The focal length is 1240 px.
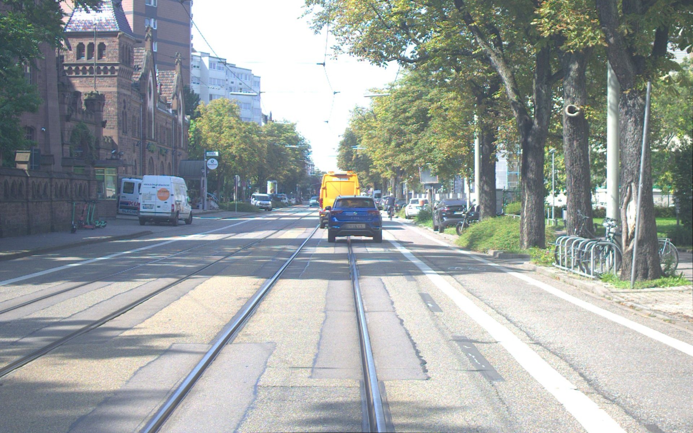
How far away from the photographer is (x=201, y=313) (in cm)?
1553

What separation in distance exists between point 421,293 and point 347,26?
1943cm

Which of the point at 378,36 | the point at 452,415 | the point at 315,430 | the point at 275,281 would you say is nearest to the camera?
the point at 315,430

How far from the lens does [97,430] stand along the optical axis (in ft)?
25.8

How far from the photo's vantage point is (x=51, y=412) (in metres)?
8.47

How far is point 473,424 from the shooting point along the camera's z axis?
8.28 meters

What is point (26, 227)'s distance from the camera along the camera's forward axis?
40.9m

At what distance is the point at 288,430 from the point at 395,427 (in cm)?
70

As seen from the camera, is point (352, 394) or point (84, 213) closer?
point (352, 394)

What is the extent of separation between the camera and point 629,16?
20.7 meters

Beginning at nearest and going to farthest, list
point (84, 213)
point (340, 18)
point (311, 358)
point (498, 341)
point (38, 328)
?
point (311, 358) < point (498, 341) < point (38, 328) < point (340, 18) < point (84, 213)

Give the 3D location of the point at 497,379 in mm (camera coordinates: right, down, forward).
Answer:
(1274, 1387, 10293)

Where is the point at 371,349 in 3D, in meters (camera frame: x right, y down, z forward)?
(0.28, 1.36, 12.36)

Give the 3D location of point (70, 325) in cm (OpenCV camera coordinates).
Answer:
(-310, 128, 1403)

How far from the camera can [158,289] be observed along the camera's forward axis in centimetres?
1925

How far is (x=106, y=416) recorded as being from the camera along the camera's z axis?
27.6ft

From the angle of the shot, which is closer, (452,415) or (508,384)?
(452,415)

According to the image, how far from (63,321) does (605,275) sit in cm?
1144

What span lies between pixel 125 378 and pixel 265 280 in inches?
455

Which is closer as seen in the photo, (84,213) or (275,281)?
(275,281)

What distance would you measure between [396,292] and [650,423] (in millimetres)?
10763

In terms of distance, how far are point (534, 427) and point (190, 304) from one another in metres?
9.07

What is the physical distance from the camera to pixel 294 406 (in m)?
8.80
